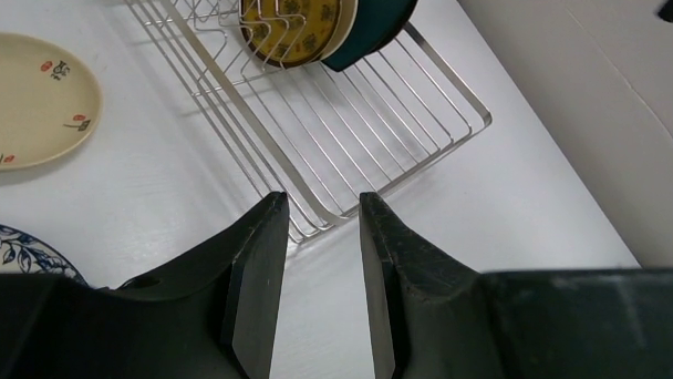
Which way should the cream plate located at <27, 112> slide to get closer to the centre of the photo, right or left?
Right

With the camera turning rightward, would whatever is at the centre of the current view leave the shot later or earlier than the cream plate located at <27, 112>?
Later

